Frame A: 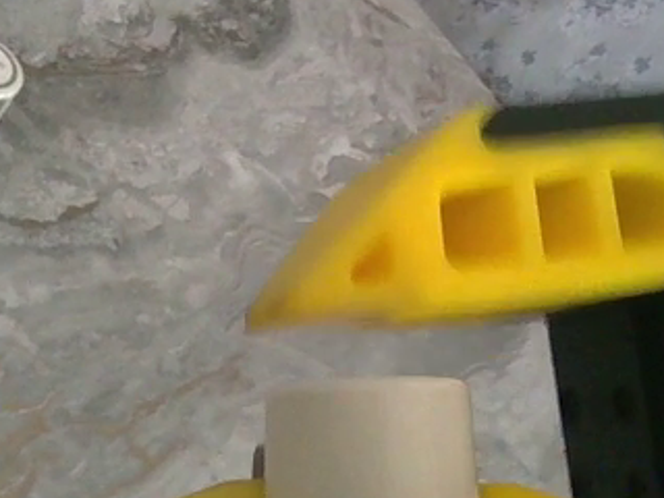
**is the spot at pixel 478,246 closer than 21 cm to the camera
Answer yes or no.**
yes

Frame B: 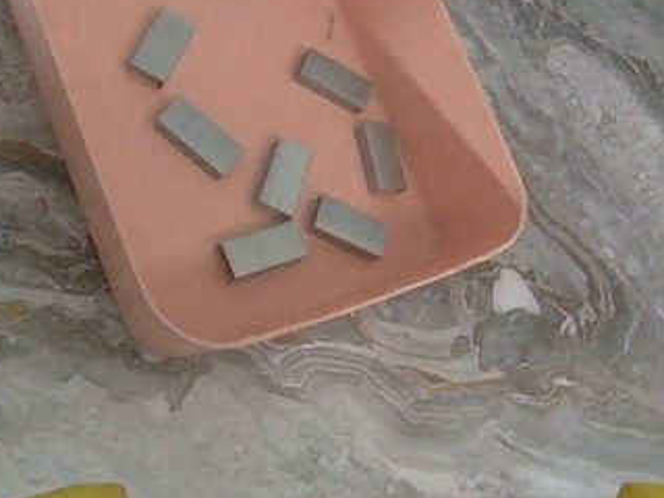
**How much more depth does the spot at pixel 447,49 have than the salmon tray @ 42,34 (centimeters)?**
6.4 cm

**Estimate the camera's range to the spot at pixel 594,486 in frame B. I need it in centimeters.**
29.2 cm

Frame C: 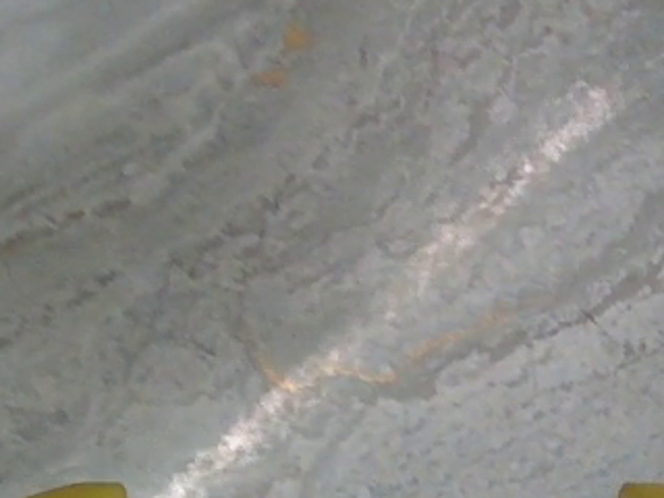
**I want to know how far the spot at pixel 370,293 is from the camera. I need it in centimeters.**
14.1 cm

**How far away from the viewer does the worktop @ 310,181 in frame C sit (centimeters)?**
13.4 cm

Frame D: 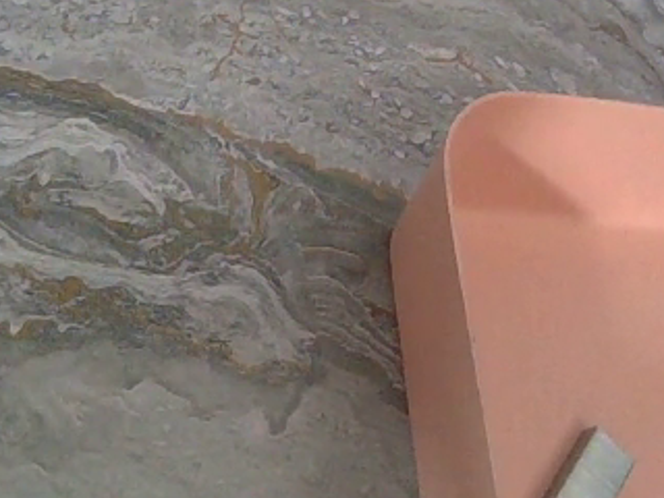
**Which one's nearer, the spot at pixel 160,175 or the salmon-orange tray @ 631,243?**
the spot at pixel 160,175

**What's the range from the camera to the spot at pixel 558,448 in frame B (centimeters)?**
29.1 cm

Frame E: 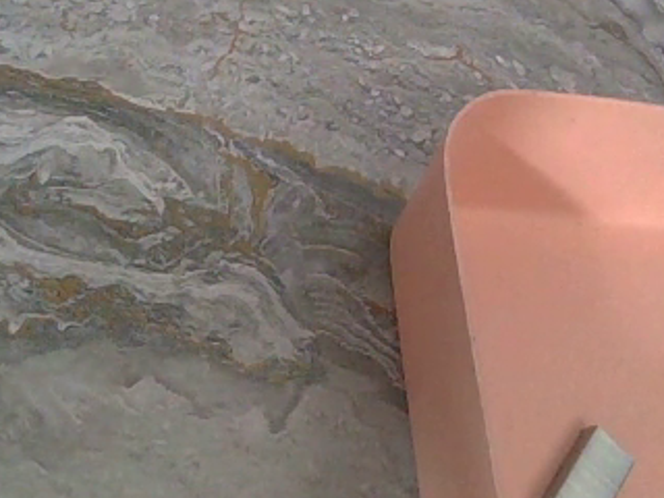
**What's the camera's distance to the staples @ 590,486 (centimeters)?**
18.2 cm

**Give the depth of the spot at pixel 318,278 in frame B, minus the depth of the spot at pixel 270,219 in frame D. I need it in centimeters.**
7.6 cm

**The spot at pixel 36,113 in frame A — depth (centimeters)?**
29.8 cm

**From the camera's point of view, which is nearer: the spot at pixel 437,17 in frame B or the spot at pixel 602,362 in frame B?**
the spot at pixel 437,17 in frame B

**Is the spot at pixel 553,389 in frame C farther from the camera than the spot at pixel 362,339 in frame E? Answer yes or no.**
no

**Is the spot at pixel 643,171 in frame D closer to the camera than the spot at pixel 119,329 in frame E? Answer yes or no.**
no

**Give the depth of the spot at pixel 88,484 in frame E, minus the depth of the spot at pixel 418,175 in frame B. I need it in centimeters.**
-13.8 cm

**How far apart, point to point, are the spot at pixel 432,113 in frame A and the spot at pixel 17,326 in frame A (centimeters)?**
32.1 cm

